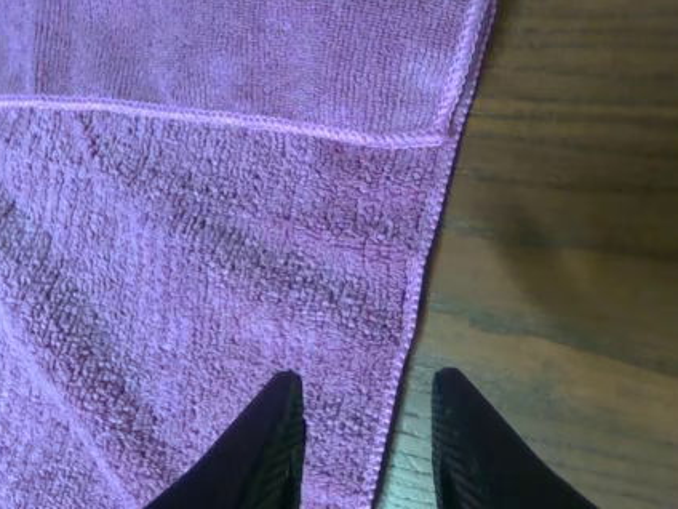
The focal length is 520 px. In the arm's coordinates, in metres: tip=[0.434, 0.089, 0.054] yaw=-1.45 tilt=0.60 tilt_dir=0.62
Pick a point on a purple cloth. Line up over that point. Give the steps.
Purple cloth: pixel (159, 125)
Going straight down, the gripper lands at: (429, 352)
Offset right in the picture ≈ -0.101 m
Offset up in the picture ≈ 0.077 m
Picture right, in the arm's axes = (cos(yaw), sin(yaw)) = (cos(-1.45), sin(-1.45)) = (0.121, -0.993)
Picture up, in the arm's axes = (-sin(yaw), cos(yaw)) = (0.993, 0.121)
Move = offset right × picture right + offset up × picture up = -0.101 × (0.121, -0.993) + 0.077 × (0.993, 0.121) = (0.064, 0.110) m
New position = tip + move = (0.434, 0.089) + (0.064, 0.110) = (0.498, 0.199) m
Distance to move = √(0.064² + 0.110²) = 0.127 m
Lined up before the move (within 0.02 m)? 0.127 ≥ 0.02, so no
